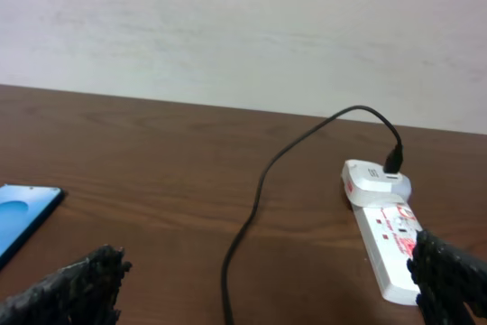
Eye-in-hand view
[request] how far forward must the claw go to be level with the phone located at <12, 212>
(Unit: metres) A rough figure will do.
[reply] 0.18 metres
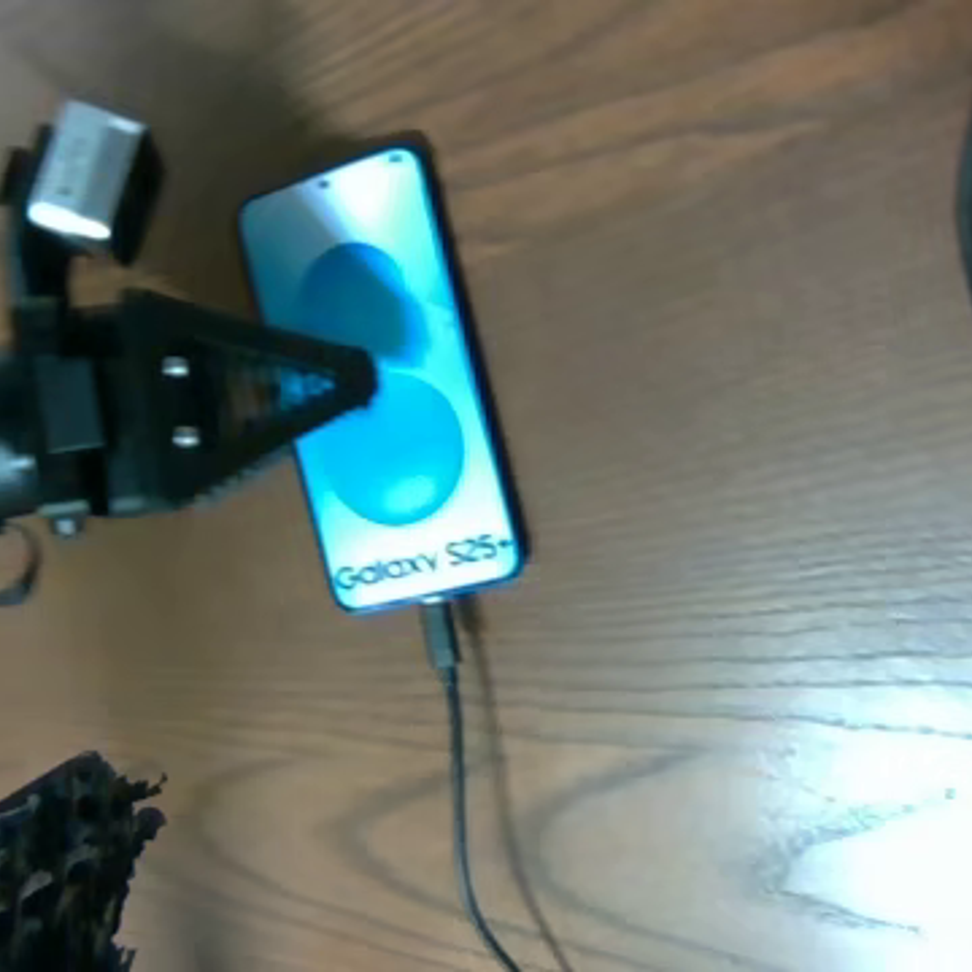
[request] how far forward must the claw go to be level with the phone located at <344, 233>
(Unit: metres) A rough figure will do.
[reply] 0.26 metres
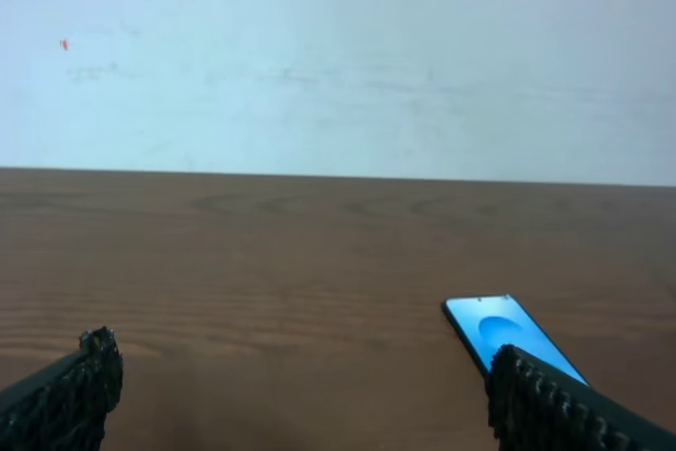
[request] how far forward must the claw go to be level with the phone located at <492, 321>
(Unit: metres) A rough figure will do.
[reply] 0.22 metres
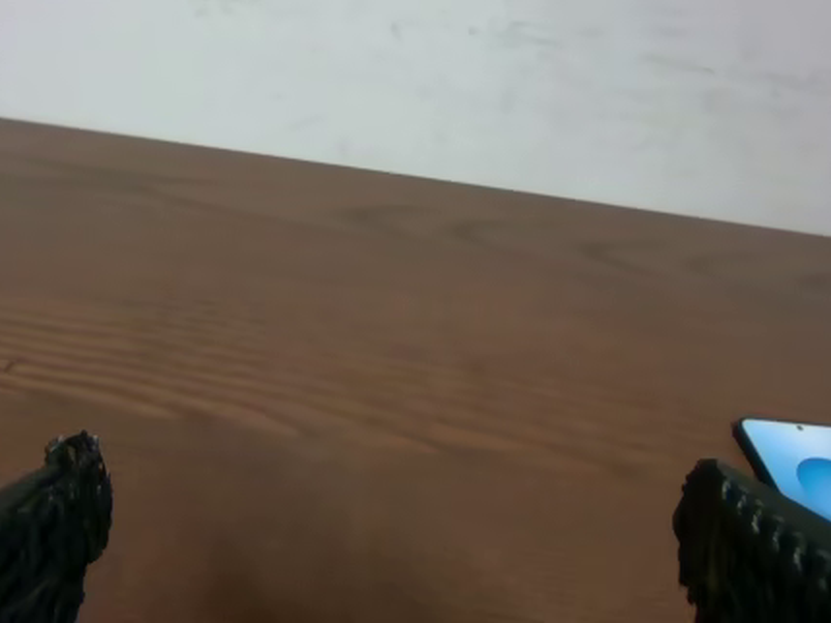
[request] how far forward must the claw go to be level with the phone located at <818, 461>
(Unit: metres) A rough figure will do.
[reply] 0.19 metres
